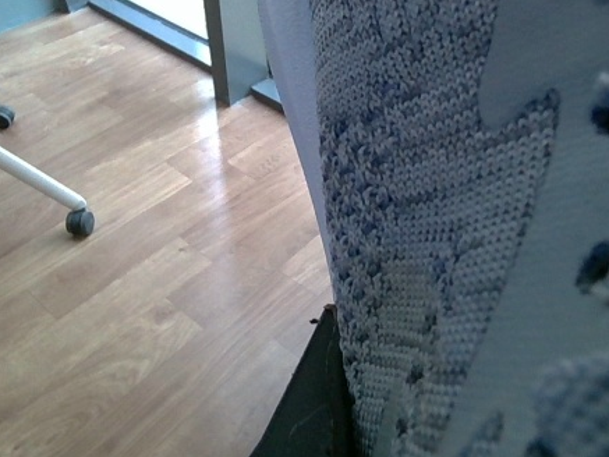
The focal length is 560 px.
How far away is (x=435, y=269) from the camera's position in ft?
0.223

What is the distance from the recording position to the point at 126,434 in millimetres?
802

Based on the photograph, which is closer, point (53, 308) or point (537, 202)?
point (537, 202)

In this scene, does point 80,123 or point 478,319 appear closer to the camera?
point 478,319

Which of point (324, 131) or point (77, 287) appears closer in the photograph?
point (324, 131)

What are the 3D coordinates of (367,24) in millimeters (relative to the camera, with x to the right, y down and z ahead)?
(8, -28, 74)

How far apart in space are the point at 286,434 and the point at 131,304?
0.958 m

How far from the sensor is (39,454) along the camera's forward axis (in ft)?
2.566

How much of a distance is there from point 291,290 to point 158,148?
52.7 centimetres

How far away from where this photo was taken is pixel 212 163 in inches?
49.48

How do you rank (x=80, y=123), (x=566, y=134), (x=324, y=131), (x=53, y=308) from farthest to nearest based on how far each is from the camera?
(x=80, y=123), (x=53, y=308), (x=324, y=131), (x=566, y=134)

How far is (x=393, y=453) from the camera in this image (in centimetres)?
6.7

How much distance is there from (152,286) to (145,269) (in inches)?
1.73

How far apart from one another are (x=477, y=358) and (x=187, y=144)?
1300 mm

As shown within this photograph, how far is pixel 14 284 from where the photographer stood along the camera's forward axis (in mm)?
1008

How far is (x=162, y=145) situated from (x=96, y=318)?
49.2cm

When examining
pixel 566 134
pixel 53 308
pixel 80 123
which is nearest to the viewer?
pixel 566 134

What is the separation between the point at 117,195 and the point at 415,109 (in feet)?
3.873

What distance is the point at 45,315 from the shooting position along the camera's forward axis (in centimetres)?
95.9

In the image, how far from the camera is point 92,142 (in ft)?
4.301

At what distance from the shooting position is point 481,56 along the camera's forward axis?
63mm

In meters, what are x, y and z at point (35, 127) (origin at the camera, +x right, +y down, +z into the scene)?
(-0.654, -0.247, 1.357)

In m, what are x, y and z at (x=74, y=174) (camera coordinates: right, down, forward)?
(-0.503, -0.118, 1.225)
